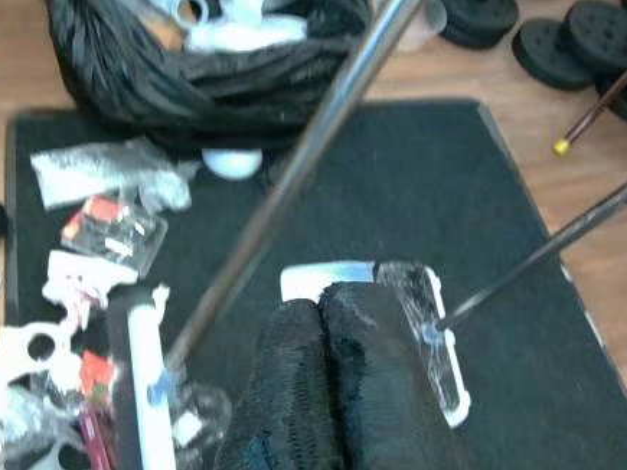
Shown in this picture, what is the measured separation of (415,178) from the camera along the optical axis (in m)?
1.039

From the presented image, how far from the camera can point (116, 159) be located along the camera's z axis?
0.874 metres

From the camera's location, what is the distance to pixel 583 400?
3.019 ft

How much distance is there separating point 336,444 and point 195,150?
88.5 cm

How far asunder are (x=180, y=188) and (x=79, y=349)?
0.912 ft

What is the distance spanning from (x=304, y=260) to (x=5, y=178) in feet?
1.509

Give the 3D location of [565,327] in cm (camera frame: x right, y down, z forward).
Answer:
(41.2, 15.1, 97.7)

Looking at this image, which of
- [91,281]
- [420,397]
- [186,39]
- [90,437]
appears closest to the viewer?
[420,397]

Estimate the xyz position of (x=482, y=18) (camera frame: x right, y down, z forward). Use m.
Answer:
(0.354, -0.457, 1.223)

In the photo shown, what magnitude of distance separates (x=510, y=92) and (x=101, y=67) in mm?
857

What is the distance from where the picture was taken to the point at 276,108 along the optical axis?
88.0 cm

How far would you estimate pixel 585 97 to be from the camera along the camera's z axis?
4.254 ft

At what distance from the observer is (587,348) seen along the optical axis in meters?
0.969

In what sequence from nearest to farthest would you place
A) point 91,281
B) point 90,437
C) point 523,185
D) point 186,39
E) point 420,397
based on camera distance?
point 420,397 → point 90,437 → point 91,281 → point 186,39 → point 523,185

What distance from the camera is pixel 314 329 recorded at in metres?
0.084

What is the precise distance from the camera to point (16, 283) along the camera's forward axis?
76.1 cm

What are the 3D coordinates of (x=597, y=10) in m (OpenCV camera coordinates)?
(0.652, -0.516, 1.345)

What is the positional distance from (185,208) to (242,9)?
0.317 m

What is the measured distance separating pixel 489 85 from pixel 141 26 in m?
0.765

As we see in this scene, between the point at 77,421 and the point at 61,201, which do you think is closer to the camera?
the point at 77,421

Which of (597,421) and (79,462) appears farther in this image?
(597,421)

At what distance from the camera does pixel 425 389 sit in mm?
71
